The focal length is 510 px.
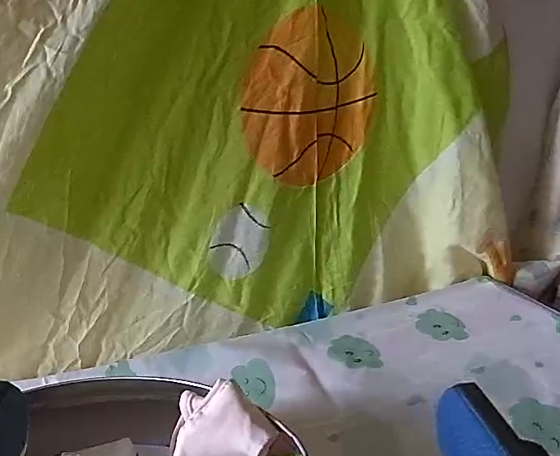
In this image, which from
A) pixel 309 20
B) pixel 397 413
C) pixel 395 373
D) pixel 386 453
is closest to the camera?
pixel 386 453

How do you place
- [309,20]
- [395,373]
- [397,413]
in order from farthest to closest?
[309,20] > [395,373] > [397,413]

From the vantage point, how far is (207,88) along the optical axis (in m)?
0.434

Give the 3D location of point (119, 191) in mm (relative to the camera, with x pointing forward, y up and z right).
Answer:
(435, 33, -142)

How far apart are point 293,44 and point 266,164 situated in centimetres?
11.3

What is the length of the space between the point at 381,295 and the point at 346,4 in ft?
0.973

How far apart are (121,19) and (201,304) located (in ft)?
0.890

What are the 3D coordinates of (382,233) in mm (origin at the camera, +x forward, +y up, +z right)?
(510, -5, 105)

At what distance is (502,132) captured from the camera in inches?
19.77

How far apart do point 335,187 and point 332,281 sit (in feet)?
0.318

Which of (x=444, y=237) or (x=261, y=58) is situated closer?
(x=261, y=58)

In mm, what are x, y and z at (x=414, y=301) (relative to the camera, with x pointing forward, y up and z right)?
(517, -76, 142)

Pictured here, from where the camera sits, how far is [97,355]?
46.7 centimetres

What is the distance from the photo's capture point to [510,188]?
21.85 inches

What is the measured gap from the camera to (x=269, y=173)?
0.462 metres

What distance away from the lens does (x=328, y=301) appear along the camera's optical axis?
0.514m

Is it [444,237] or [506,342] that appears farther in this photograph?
[444,237]

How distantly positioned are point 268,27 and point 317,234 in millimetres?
200

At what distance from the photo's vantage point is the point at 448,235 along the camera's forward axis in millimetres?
506

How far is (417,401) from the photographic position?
356 millimetres

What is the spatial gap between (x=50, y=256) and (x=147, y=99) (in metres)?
0.167

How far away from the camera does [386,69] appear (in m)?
0.466

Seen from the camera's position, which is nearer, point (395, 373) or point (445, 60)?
point (395, 373)
